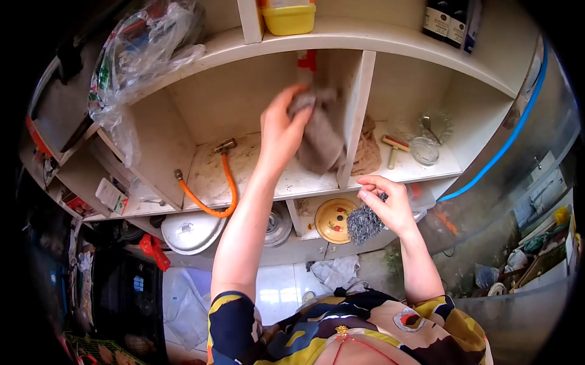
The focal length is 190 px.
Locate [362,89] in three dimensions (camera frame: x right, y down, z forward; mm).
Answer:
(86, -145, 230)

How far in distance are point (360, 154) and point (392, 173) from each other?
0.371ft

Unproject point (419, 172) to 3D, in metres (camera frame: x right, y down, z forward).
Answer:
(0.356, -0.057, 0.493)

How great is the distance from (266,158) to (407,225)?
10.02 inches

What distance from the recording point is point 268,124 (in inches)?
10.15

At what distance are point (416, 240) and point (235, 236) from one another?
30.6cm

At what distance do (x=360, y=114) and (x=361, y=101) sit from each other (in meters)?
0.03

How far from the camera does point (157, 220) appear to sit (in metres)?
0.59

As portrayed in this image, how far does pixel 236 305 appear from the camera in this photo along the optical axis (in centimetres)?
23.2

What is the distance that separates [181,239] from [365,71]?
27.76 inches

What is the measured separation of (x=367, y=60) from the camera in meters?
0.19

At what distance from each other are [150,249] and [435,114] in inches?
50.14

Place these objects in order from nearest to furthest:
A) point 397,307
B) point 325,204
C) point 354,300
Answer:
point 397,307 < point 354,300 < point 325,204

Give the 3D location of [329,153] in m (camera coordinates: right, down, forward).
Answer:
(0.049, -0.069, 0.337)

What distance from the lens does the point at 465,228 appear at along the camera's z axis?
125.0cm

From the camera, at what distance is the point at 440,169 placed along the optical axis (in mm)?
488

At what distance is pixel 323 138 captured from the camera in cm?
31.7

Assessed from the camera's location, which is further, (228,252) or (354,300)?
(354,300)

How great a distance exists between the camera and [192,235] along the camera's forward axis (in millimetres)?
555

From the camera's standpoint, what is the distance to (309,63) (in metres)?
0.34

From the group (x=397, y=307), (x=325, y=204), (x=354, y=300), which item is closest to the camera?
(x=397, y=307)

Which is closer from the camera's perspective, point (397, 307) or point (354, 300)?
point (397, 307)
